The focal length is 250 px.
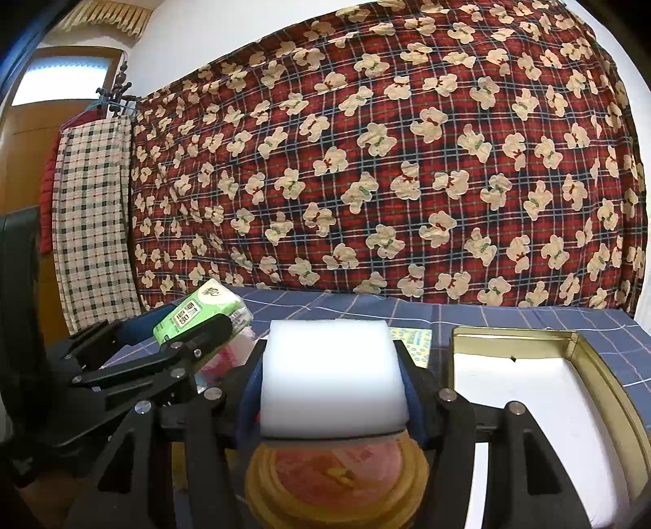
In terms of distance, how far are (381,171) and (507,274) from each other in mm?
336

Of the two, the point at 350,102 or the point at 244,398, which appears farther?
the point at 350,102

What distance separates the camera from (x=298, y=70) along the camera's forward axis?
0.44 meters

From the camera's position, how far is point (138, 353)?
0.32 metres

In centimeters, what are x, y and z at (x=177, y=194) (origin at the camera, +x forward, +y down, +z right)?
(65.5, -27.3, -48.1)

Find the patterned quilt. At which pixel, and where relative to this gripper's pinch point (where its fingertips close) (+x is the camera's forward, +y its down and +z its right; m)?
(407, 183), offset (0.307, -0.222, 0.149)

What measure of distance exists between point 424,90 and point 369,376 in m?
0.52

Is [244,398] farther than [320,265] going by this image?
No

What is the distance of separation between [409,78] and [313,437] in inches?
22.71

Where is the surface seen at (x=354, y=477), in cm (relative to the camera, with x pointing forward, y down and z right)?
(10.6, 10.9, 1.5)

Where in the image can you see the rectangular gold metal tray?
[585,355]

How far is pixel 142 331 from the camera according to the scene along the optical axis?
0.475 feet

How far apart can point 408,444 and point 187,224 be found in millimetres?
838

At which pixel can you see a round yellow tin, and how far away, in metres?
(338, 484), 0.102 metres

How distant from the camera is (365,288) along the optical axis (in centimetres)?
54.2

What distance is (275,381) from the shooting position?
0.287 feet

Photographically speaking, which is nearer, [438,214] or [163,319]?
[163,319]

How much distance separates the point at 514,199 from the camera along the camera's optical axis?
374mm

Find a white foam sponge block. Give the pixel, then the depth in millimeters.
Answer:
[331,374], 91 millimeters

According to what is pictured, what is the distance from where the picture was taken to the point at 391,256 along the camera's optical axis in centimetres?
49.6

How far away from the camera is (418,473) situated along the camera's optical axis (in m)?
0.10
